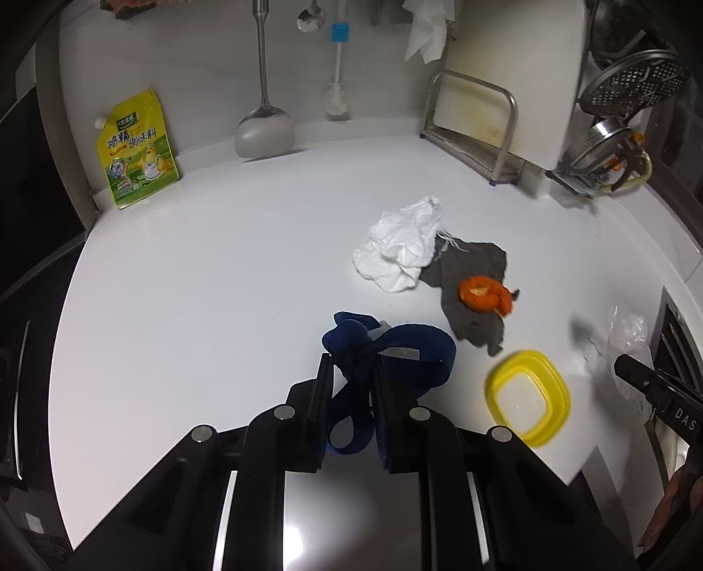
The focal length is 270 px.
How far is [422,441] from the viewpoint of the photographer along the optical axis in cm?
6.6

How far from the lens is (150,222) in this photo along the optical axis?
28.7 centimetres

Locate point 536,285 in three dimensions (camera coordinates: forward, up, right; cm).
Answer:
(24.7, 0.9, 20.4)

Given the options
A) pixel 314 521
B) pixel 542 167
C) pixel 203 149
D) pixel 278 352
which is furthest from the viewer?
pixel 203 149

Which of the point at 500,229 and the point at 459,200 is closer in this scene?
the point at 500,229

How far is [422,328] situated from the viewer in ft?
0.430

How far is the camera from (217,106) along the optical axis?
0.314 m

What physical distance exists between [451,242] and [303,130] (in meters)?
0.355

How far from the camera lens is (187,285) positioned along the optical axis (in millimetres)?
223

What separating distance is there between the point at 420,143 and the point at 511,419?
20.14 inches

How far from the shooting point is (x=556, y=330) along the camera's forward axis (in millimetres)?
211

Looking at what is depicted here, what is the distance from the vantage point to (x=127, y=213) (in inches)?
12.03

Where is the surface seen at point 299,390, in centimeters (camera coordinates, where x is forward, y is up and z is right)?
(9.0, -3.4, -1.8)

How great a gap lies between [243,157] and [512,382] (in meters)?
0.464

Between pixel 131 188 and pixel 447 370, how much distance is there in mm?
494

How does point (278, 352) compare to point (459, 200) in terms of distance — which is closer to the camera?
point (278, 352)

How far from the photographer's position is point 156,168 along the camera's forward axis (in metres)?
0.315

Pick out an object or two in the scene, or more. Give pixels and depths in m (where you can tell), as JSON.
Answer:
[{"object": "white counter", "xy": [220, 284], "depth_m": 0.226}, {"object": "metal spatula", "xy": [263, 126], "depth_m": 0.322}, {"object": "orange peel", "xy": [484, 294], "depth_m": 0.201}, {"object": "cutting board", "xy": [505, 65]}, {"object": "yellow lid", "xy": [527, 398], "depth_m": 0.170}, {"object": "bottle brush", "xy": [338, 88], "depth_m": 0.366}]
